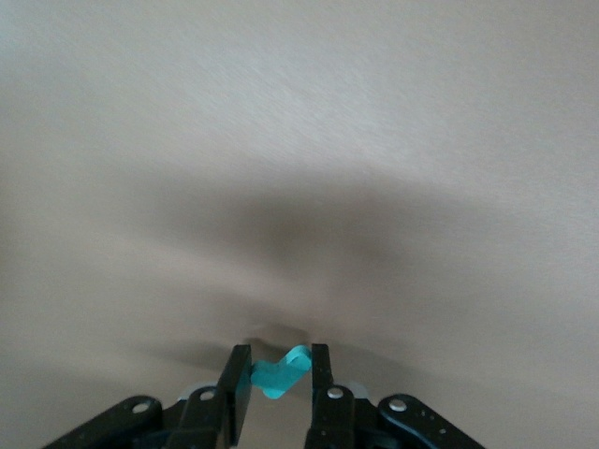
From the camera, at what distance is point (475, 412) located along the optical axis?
6.62 inches

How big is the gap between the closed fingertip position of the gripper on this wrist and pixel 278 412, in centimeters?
2.6

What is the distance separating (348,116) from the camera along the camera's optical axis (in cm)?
14.8

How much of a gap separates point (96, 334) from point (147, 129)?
0.098m

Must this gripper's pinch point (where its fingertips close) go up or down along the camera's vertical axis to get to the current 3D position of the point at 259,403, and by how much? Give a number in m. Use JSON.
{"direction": "down", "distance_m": 0.021}

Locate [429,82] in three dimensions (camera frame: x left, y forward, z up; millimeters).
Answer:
(-51, 144, 58)

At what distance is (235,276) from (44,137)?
0.101 metres

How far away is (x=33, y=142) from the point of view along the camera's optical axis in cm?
15.5

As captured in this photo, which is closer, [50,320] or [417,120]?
[417,120]

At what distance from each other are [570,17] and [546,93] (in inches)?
1.10

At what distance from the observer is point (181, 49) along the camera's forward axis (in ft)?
0.479

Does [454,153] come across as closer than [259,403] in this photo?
Yes

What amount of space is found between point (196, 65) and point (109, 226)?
3.10 inches

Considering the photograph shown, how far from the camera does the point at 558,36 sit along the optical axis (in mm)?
140

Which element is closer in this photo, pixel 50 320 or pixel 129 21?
pixel 129 21

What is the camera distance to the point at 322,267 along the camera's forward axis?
159mm

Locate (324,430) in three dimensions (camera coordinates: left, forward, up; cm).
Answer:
(-0.6, 9.2, -5.1)

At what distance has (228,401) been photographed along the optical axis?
4.82 inches

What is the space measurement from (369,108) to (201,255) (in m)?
0.095

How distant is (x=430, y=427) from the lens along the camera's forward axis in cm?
9.8

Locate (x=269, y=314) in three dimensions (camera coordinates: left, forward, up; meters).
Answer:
(0.015, 0.164, -0.039)

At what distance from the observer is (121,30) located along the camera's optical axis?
14.6cm

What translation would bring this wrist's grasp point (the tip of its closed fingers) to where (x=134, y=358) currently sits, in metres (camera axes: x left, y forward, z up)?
(0.069, 0.006, 0.001)

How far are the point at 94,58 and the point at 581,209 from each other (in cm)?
21.1

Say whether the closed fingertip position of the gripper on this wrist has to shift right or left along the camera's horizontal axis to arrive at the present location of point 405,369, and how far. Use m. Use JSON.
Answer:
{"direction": "right", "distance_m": 0.058}
